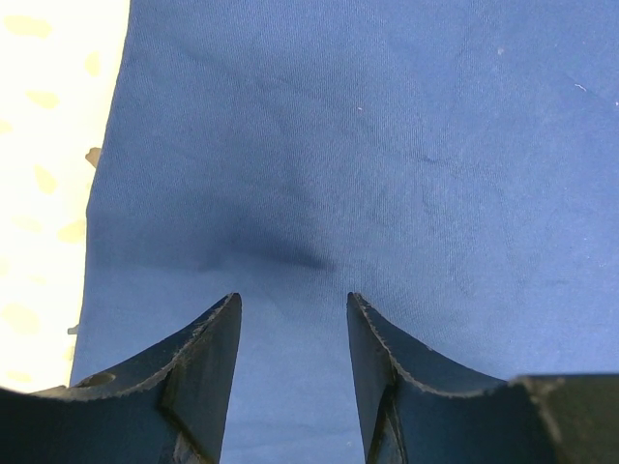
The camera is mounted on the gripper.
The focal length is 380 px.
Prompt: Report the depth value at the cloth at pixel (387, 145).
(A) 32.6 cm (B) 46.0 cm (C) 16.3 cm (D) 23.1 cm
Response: (C) 16.3 cm

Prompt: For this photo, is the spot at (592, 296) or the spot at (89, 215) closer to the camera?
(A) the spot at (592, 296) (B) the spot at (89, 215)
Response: (B) the spot at (89, 215)

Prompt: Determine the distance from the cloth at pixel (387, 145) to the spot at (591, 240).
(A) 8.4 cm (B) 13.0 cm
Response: (B) 13.0 cm

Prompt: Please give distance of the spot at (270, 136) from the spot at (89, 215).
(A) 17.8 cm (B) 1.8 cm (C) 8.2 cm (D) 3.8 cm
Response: (C) 8.2 cm

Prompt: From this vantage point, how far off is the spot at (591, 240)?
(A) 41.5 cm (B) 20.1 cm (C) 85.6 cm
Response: (B) 20.1 cm

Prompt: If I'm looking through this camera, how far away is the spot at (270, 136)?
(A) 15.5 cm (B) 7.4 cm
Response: (A) 15.5 cm

